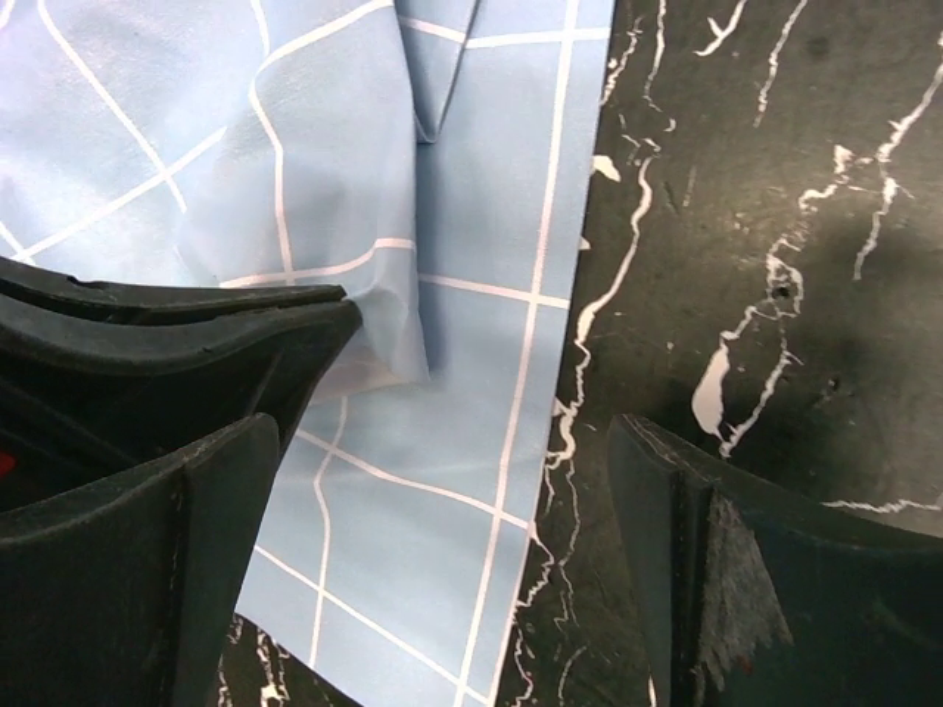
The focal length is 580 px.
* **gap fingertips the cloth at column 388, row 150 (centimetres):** 11
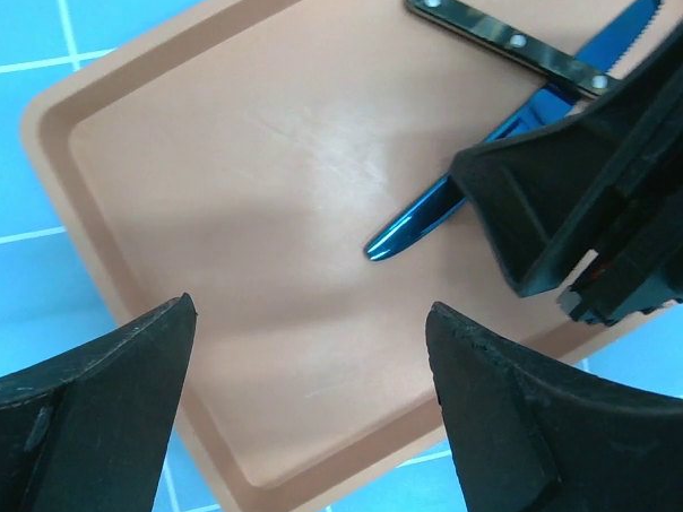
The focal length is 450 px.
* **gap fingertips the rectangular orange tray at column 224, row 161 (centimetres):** 10
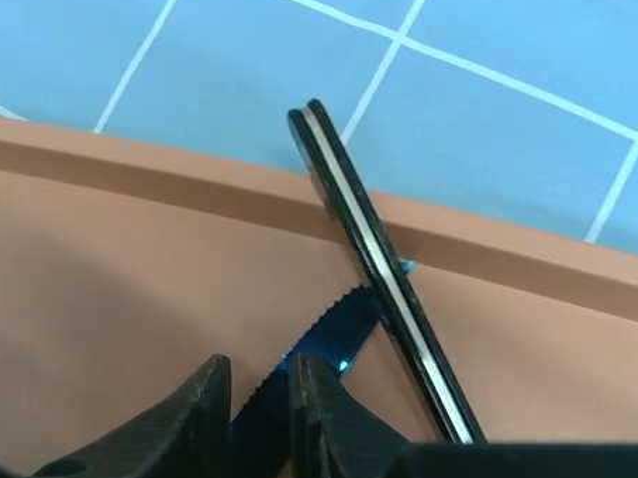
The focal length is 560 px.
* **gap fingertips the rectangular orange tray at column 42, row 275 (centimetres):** 8
